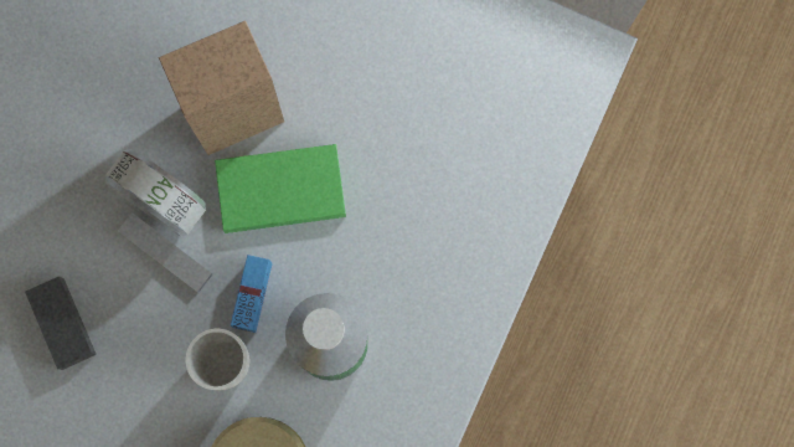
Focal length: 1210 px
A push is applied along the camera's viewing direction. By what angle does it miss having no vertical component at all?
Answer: 80 degrees
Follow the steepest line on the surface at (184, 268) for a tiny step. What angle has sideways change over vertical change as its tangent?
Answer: 90 degrees
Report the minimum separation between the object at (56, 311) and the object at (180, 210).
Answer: 87 mm
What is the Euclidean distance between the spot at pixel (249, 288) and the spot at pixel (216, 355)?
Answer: 67 mm
